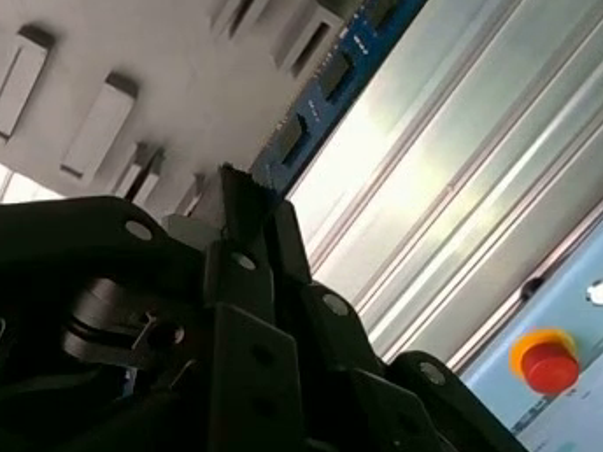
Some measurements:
nearest pick (the surface at <293, 74>, the surface at <588, 342>): The surface at <293, 74>
the surface at <76, 88> range from camera: 34.0 cm
more remote of the surface at <276, 56> and the surface at <551, 440>: The surface at <551, 440>
distance from camera to the surface at <384, 296>: 42.8 cm
